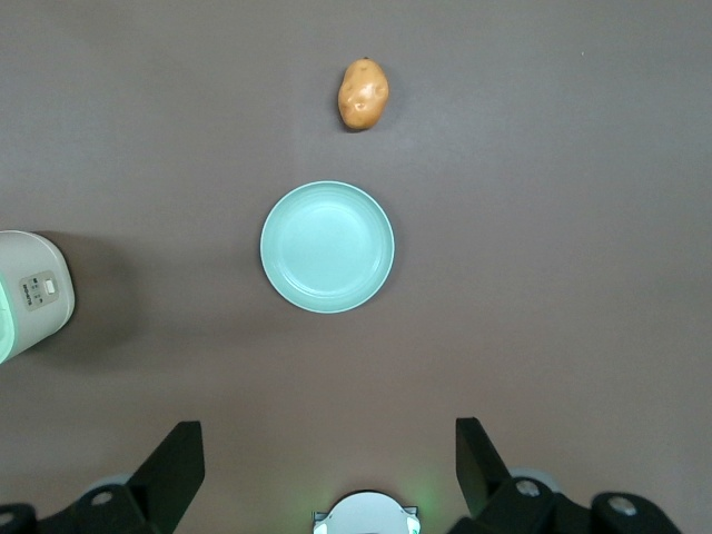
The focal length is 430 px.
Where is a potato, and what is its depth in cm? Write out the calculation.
Pixel: (364, 86)
Edge pixels: (352, 128), (374, 62)
Apparent size = √((374 - 352)² + (128 - 62)²) = 70 px
Physical size ≈ 9.1 cm
Depth = focal length · physical size / apparent size = 430 · 9.1 / 70 = 55.9 cm
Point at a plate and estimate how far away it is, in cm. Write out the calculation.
Pixel: (327, 245)
Edge pixels: (260, 247), (394, 247)
Apparent size = 394 - 260 = 134 px
Physical size ≈ 19.8 cm
Depth = focal length · physical size / apparent size = 430 · 19.8 / 134 = 63.5 cm
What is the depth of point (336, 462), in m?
0.734
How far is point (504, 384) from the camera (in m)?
0.726
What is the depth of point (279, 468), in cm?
72.9
